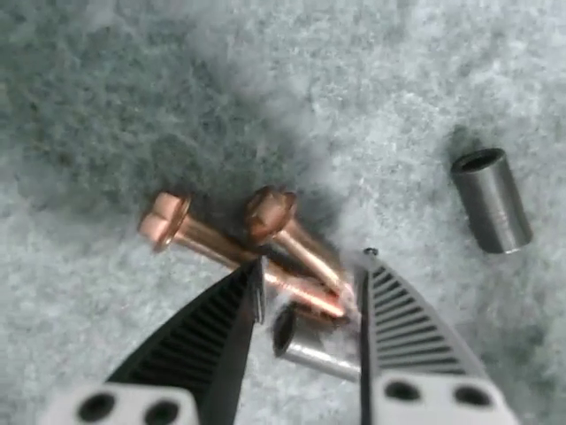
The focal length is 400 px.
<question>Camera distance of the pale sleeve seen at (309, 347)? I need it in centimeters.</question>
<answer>13.3</answer>
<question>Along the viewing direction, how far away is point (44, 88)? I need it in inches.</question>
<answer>4.3</answer>
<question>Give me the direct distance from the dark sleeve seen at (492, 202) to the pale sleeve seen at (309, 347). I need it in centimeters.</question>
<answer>7.7</answer>
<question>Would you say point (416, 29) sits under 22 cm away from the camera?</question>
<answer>yes</answer>
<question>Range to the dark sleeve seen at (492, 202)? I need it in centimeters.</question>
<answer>13.2</answer>
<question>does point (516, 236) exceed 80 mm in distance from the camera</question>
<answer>yes</answer>
